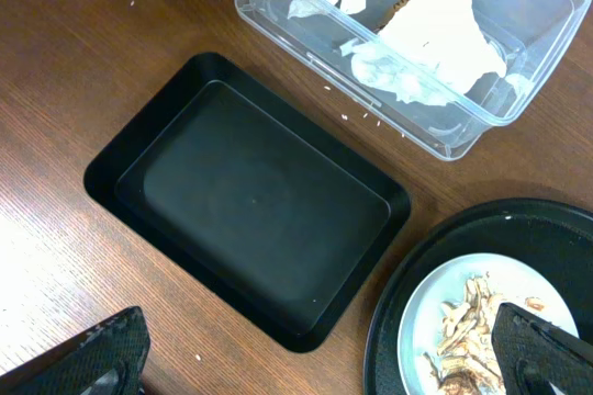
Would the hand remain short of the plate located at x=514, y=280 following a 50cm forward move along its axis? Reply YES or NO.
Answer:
NO
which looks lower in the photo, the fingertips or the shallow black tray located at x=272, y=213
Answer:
In the photo, the fingertips appear lower than the shallow black tray located at x=272, y=213.
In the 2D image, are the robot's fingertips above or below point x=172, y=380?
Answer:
In the 2D image, the robot's fingertips are above point x=172, y=380.
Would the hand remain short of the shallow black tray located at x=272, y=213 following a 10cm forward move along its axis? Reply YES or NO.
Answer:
YES
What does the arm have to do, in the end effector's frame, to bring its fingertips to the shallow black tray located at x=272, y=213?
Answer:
The gripper should go 5.3cm to the left, 10.7cm down and 25.8cm forward.
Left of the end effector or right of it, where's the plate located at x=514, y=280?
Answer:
Looks like right.
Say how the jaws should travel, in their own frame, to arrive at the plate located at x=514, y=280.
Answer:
The fingertips will meet the plate located at x=514, y=280 after a gripper-frame move of 20.0cm to the right, 16.9cm down and 22.6cm forward.
